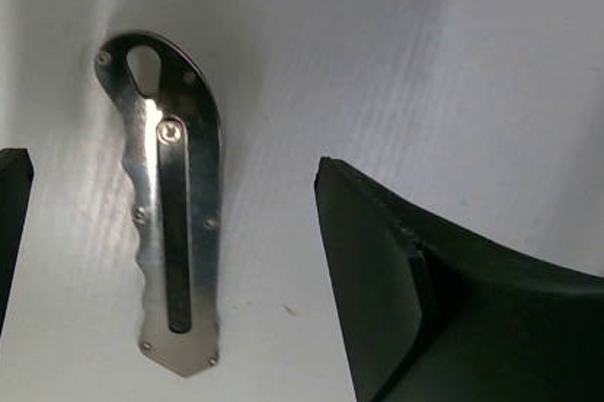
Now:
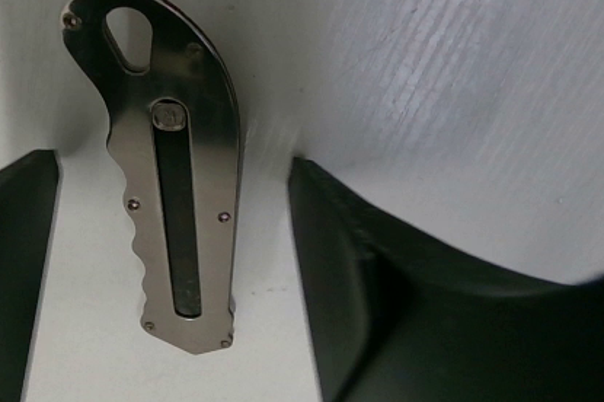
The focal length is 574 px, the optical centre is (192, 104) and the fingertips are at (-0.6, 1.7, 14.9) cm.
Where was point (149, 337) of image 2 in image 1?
[143, 359]
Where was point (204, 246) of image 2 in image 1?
[194, 258]
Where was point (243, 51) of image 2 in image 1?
[223, 84]
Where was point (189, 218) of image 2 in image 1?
[182, 228]
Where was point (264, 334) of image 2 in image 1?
[246, 350]
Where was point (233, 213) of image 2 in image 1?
[218, 225]
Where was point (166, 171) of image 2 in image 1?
[166, 182]
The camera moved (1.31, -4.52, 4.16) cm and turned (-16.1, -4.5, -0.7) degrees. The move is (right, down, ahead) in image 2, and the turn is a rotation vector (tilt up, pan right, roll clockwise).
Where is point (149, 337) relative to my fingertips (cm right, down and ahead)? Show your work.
In image 1: (143, 359)
Lens distortion: small
Corrected for the turn = (143, 359) rotated by (16.1, 4.5, 0.7) degrees = (189, 182)
Parallax in y = 182 - 337 = -155 px
Pixels from centre = 182 - 104 = 78 px
Depth = (focal length * move down - pixels from centre * move ahead) / parallax = (574 * (-4.52) - 78 * 4.16) / (-155) = (-2594.48 - 324.48) / (-155) = -2918.96 / (-155) = 18.8 cm
Right of the camera = (x - centre x) * depth / focal length = (149 - 192) * 18.8 / 574 = -1.4 cm
Down from the camera = (y - centre y) * depth / focal length = (337 - 104) * 18.8 / 574 = 7.6 cm
Offset = (right, down, depth) - fingertips = (-1.4, 7.6, 18.8) - (-0.6, 1.7, 14.9) = (-0.8, 5.9, 3.9) cm
Between the fingers? no
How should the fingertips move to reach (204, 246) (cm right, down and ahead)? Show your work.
In image 1: (194, 258)
Lens distortion: small
Corrected for the turn = (194, 258) rotated by (16.1, 4.5, 0.7) degrees = (238, 94)
Parallax in y = 94 - 246 = -152 px
Pixels from centre = 94 - 104 = -10 px
Depth = (focal length * move down - pixels from centre * move ahead) / parallax = (574 * (-4.52) - (-10) * 4.16) / (-152) = (-2594.48 - (-41.6)) / (-152) = -2552.88 / (-152) = 16.8 cm
Right of the camera = (x - centre x) * depth / focal length = (204 - 192) * 16.8 / 574 = 0.4 cm
Down from the camera = (y - centre y) * depth / focal length = (246 - 104) * 16.8 / 574 = 4.2 cm
Offset = (right, down, depth) - fingertips = (0.4, 4.2, 16.8) - (-0.6, 1.7, 14.9) = (1.0, 2.5, 1.9) cm
Between the fingers? no
